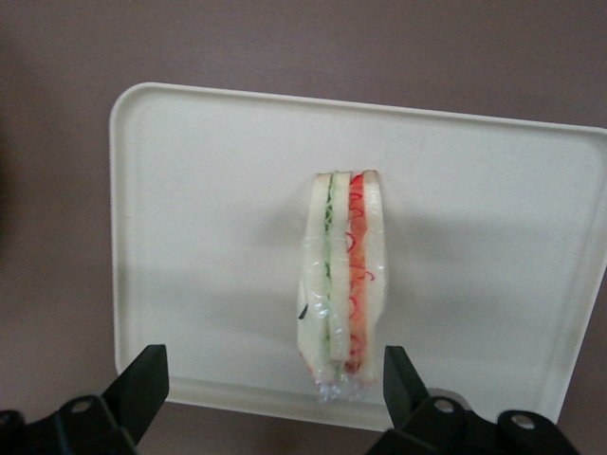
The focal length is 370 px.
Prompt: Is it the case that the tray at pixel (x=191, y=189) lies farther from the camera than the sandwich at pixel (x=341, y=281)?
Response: Yes

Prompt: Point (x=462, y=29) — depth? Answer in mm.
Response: 251 millimetres

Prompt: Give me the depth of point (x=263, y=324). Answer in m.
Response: 0.312 metres

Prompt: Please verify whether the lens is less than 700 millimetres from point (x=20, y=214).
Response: Yes

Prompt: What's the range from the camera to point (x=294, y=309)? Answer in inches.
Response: 12.1 inches

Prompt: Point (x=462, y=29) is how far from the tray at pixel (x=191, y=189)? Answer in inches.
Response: 9.0 inches

